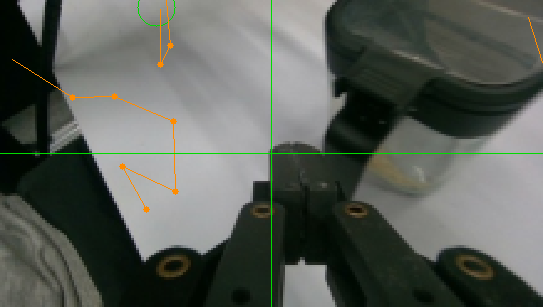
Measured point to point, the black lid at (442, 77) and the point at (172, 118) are 183 millimeters apart.
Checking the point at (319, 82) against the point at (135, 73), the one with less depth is the point at (319, 82).
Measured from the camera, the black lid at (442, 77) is 96 millimeters away.
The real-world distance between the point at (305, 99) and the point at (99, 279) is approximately 188 millimeters.
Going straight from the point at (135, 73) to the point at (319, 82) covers 167 millimeters.
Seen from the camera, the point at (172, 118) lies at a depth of 217 millimeters.
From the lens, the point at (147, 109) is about 228 millimeters away.
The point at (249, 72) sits 223 millimeters from the camera.
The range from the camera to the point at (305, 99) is 199 millimeters.
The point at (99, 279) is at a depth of 186 millimeters.
